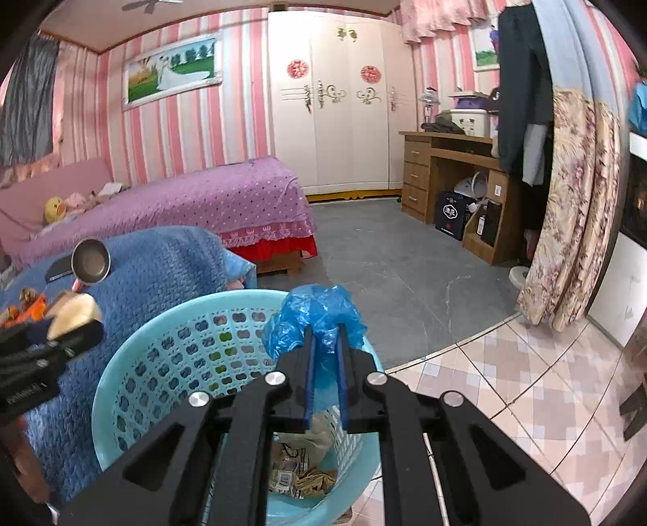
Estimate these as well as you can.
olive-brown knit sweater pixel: Not in this picture.
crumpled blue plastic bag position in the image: (315,311)
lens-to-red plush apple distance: Not in this picture.
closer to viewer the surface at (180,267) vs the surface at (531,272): The surface at (180,267).
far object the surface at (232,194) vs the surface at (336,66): The surface at (336,66).
